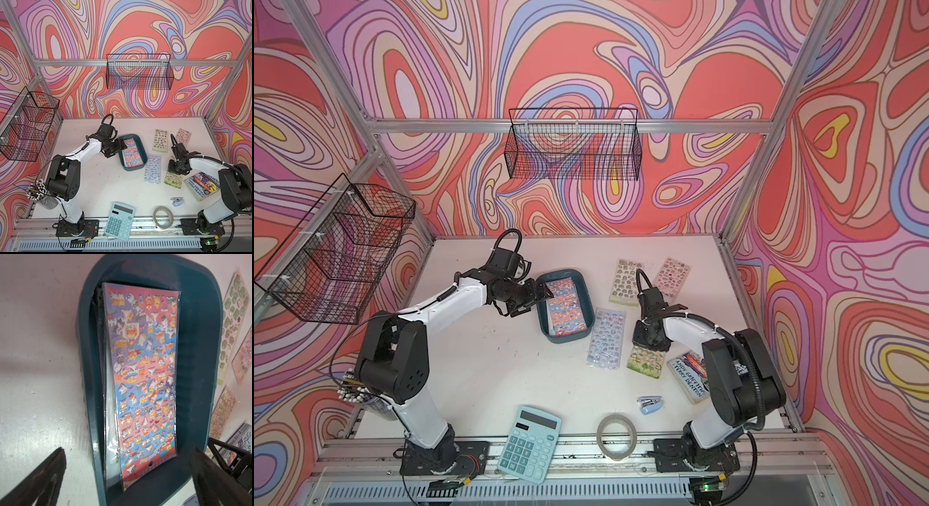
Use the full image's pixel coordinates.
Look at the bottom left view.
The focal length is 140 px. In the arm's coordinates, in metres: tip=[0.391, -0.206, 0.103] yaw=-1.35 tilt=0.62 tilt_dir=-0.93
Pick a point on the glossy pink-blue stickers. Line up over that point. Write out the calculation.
Glossy pink-blue stickers: at (145, 375)
Going straight down, the gripper lands at: (85, 408)
Gap right in the image: about 0.064 m
Gap up in the image: about 0.035 m
Image right, in the arm's axes = (cos(yaw), sin(yaw)) = (cos(-1.35), sin(-1.35)) = (0.219, -0.976)
Image up, in the arm's axes = (-sin(yaw), cos(yaw)) = (0.976, 0.219)
Move = gap right * image right + gap up * image up = 0.064 * (0.219, -0.976) + 0.035 * (0.976, 0.219) = (0.048, -0.055) m
Goal = tip + move = (0.391, -0.206) + (0.048, -0.055) = (0.439, -0.261) m
Length of the move = sqrt(0.048^2 + (-0.055)^2) = 0.073 m
Lined up to begin with (within 0.02 m)? 0.073 >= 0.02, so no
